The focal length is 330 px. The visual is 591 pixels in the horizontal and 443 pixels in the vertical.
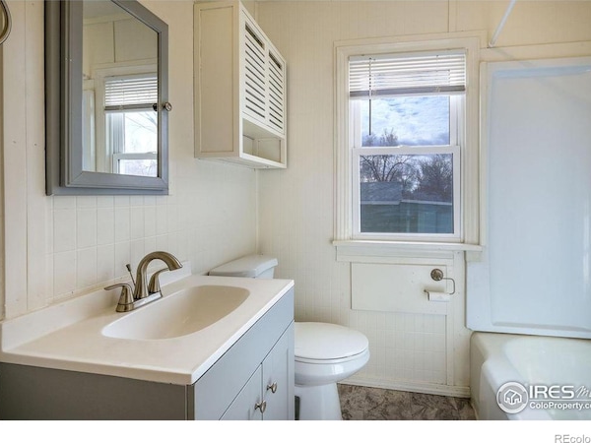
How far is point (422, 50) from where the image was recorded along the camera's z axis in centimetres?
193

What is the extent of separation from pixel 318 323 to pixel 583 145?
1728 millimetres

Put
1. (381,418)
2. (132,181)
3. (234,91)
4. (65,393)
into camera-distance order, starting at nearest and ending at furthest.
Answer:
(65,393)
(132,181)
(234,91)
(381,418)

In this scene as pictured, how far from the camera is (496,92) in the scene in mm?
1835

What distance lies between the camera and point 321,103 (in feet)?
6.76

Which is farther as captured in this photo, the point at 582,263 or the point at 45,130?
the point at 582,263

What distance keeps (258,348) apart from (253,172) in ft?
4.42

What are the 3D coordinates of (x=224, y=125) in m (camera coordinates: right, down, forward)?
(-0.30, -0.41, 1.42)

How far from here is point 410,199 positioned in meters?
2.02

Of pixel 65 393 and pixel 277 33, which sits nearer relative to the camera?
pixel 65 393

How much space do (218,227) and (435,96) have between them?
1.48 m

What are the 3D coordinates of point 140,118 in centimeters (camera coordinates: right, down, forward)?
(-52, -35, 113)

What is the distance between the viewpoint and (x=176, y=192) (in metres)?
1.36

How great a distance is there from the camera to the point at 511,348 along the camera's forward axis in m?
1.71

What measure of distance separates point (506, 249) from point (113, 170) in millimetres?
1950

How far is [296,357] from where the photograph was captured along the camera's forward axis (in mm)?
1495

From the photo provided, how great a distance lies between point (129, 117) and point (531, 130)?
1.97 m

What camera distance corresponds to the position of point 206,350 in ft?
2.36

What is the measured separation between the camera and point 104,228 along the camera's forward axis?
3.36 feet

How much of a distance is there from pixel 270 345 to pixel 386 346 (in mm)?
1179

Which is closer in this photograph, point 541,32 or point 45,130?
point 45,130

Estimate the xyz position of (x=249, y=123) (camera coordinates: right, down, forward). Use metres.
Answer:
(-0.22, -0.47, 1.61)

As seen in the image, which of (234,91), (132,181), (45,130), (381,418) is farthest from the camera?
(381,418)
